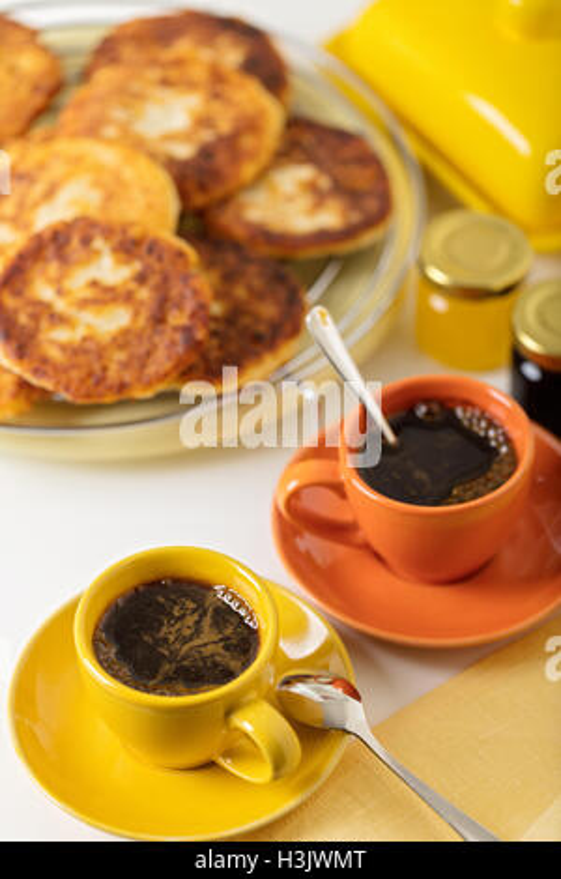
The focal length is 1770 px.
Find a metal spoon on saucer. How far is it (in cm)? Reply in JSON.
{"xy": [352, 719], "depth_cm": 57.4}
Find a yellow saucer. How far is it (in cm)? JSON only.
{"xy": [141, 786], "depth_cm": 56.6}
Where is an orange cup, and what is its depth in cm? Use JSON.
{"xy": [408, 522], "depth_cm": 61.0}
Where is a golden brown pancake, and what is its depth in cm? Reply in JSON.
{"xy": [184, 122], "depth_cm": 81.2}
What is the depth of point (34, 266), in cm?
72.9
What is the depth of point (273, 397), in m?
0.709
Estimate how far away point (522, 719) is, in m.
0.605
